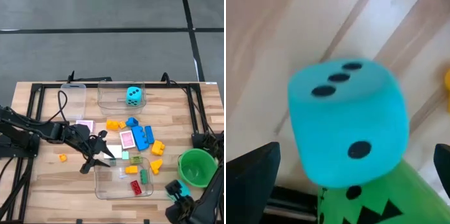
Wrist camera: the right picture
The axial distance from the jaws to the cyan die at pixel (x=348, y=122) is 24 millimetres.
